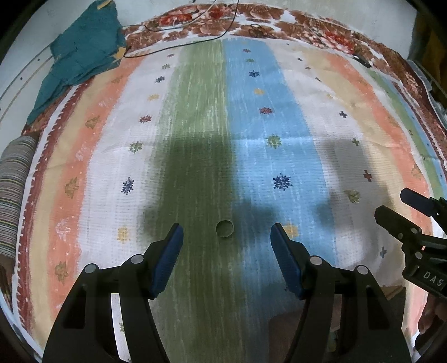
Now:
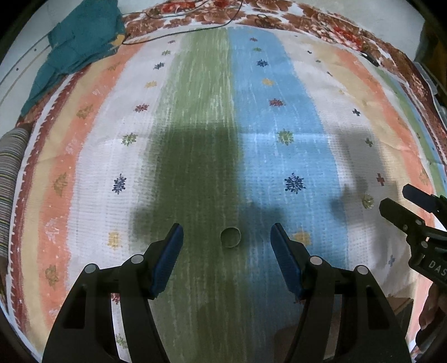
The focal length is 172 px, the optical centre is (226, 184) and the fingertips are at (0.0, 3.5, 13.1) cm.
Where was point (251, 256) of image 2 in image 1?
[243, 245]
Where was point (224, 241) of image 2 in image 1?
[219, 232]
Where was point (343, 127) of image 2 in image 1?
[329, 129]
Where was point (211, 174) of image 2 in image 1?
[208, 176]
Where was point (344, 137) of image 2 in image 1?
[330, 138]
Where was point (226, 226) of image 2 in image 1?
[221, 219]
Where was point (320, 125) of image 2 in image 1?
[307, 129]
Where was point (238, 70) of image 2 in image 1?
[231, 82]
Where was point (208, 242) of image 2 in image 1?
[205, 233]
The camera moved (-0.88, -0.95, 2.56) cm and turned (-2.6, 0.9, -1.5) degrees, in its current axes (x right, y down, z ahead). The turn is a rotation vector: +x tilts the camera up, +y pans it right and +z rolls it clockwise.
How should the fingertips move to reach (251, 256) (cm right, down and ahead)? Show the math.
Same point in image 1: (243, 245)
Lens distortion: too large to triangulate
Depth by eye ≈ 14.3 cm
Right of the camera ≈ 2.2 cm
Down from the camera ≈ 6.4 cm
From the fingertips = (right, down, depth) - fingertips = (2.2, 6.4, 14.3) - (0.0, 3.5, 13.1) = (2.2, 2.9, 1.2) cm
Is that point where the fingertips would close? no
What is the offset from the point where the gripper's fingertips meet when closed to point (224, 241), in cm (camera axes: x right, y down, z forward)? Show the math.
Same point in image 1: (219, 232)
Lens distortion: small
Corrected for the turn = (219, 232) rotated by (2.6, -0.9, 1.5) degrees = (215, 223)
Parallax in y = 223 - 241 = -18 px
Pixels from centre = 223 - 184 = 39 px
Depth = (focal length * move down - pixels from centre * move ahead) / parallax = (172 * (-0.95) - 39 * 2.56) / (-18) = (-163.4 - 99.84) / (-18) = -263.24 / (-18) = 14.6 cm
Right of the camera ≈ -0.2 cm
Down from the camera ≈ 5.0 cm
From the fingertips = (right, down, depth) - fingertips = (-0.2, 5.0, 14.6) - (0.0, 3.5, 13.1) = (-0.2, 1.5, 1.5) cm
Is that point where the fingertips would close? no
